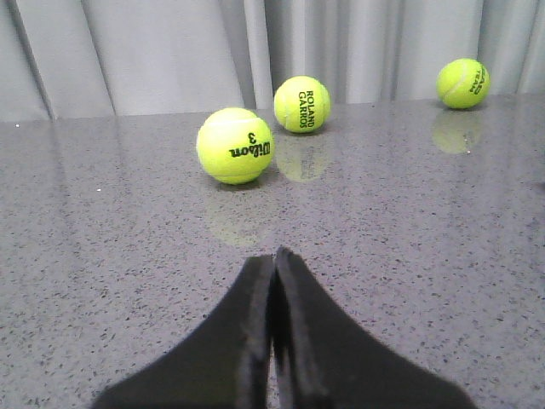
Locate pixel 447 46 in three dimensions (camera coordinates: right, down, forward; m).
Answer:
(0.254, -0.203, 0.615)

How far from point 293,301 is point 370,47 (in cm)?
58.6

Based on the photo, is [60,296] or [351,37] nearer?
[60,296]

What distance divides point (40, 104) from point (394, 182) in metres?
0.545

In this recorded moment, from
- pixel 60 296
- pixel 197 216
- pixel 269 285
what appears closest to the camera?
pixel 269 285

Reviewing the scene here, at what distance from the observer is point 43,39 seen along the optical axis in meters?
0.590

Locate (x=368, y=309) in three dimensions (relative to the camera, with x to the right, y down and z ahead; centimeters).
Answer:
(5.1, 6.7, 22.5)

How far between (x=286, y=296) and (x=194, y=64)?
0.572 m

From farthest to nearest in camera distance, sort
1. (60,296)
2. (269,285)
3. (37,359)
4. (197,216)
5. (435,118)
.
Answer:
(435,118), (197,216), (60,296), (37,359), (269,285)

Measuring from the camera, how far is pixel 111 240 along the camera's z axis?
1.006 ft

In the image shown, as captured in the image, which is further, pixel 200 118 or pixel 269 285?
pixel 200 118

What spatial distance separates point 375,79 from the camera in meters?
0.635

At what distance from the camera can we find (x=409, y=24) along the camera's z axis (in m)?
0.619

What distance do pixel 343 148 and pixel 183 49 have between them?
0.975 feet

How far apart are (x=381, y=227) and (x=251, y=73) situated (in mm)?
406

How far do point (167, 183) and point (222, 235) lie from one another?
12.0 cm

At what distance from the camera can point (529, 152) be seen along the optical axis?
420mm

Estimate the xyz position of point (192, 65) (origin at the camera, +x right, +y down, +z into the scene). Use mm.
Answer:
(-119, -177, 615)

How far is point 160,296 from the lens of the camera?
0.805 ft

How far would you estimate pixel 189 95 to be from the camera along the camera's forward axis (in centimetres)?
63.5

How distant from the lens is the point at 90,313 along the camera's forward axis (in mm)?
236

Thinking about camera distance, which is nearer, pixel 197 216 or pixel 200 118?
pixel 197 216

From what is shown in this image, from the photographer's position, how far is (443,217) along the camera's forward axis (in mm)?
310
